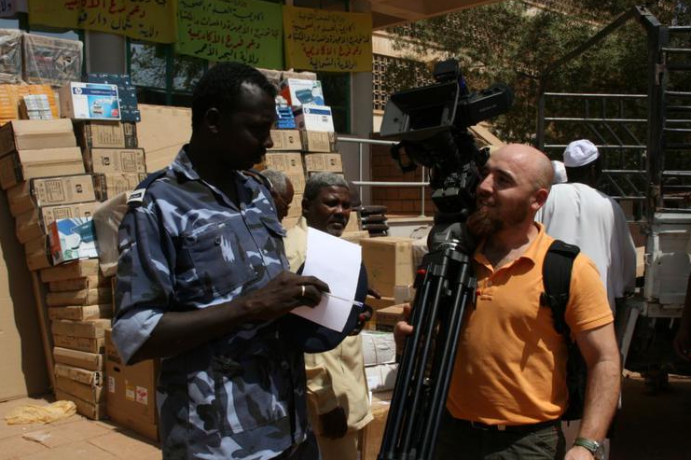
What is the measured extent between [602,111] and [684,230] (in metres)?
3.12

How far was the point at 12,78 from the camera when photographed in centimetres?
601

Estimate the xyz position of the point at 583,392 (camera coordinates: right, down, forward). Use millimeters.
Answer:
(682, 465, 2069)

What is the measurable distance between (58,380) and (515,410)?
4436 mm

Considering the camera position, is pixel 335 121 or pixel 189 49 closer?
pixel 189 49

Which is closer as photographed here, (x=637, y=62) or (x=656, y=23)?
(x=656, y=23)

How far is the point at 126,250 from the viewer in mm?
1696

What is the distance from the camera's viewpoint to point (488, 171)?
6.81 feet

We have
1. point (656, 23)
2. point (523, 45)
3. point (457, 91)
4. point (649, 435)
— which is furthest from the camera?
point (523, 45)

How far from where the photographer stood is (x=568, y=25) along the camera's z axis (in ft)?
46.8

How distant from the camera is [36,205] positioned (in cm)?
532

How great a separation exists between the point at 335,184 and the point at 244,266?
1.38 metres

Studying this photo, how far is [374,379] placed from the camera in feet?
13.3

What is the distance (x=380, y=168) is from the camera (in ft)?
43.2

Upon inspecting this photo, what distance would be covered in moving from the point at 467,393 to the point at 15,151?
4.49 m

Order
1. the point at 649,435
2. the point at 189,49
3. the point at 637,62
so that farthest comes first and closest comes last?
the point at 637,62 > the point at 189,49 > the point at 649,435

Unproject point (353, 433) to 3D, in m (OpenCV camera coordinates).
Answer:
(0.03, 0.83, 2.93)

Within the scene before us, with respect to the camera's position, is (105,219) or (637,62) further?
(637,62)

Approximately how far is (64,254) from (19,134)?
0.98 meters

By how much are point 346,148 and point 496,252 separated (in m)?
10.8

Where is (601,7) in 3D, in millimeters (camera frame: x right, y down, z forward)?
(4943, -4278, 13908)

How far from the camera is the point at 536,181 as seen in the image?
2.05 metres

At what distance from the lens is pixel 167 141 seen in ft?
21.3
